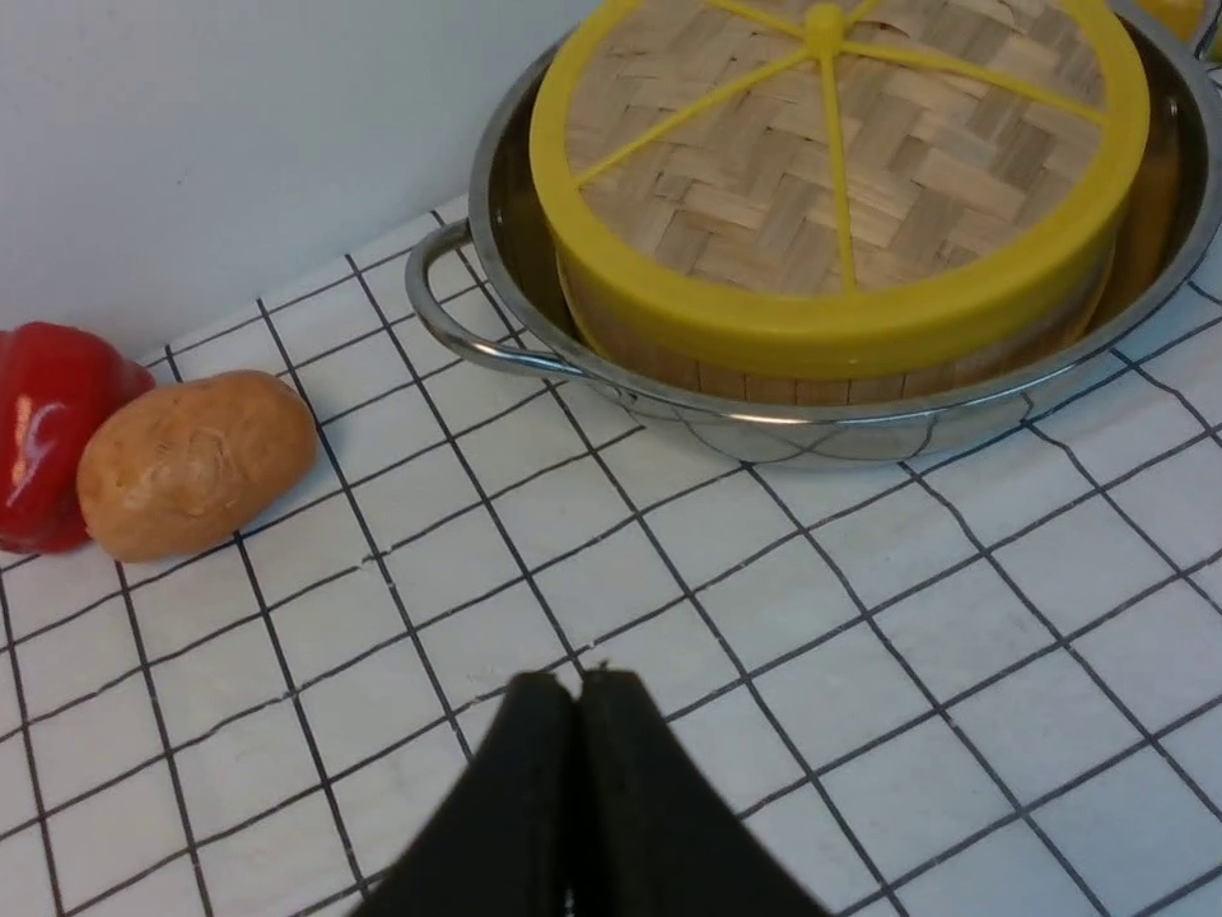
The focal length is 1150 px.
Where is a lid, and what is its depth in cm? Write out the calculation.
Location: (806, 256)
Opposite edges: (537, 187), (1128, 187)
Apparent size = 1128 - 537 = 591 px
Actual size ≈ 20.2 cm
Depth = focal length * actual size / apparent size = 1150 * 20.2 / 591 = 39.3 cm
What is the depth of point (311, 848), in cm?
38.1
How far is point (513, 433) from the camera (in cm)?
47.3
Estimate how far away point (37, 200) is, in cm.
45.8
